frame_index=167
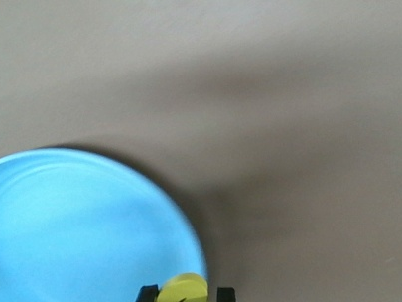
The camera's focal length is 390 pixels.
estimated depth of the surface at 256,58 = 26 cm
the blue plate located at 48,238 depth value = 30 cm
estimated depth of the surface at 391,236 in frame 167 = 28 cm
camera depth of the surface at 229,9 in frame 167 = 25 cm
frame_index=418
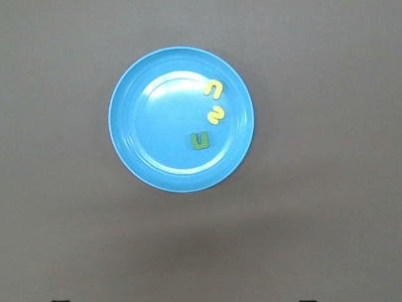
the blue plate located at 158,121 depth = 54 cm
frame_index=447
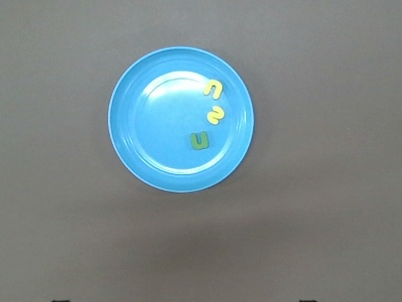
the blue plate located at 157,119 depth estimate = 54 cm
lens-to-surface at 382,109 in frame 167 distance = 26 cm
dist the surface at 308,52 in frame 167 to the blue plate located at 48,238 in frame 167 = 23 cm
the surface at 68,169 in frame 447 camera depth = 56 cm
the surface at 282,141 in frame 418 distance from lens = 55 cm
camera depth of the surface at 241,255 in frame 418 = 57 cm
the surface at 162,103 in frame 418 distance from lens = 54 cm
